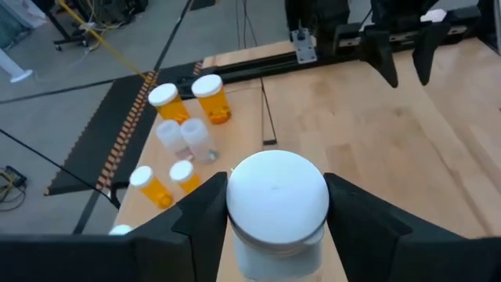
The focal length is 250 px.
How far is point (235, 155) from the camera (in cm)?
35.3
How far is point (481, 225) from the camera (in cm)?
35.5
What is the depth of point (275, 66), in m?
0.720
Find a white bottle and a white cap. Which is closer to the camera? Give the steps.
White bottle: pixel (277, 192), depth: about 9.5 cm
White cap: pixel (207, 85), depth: about 36.7 cm
Compare the depths: 9.5 < 36.7
Closer: white bottle
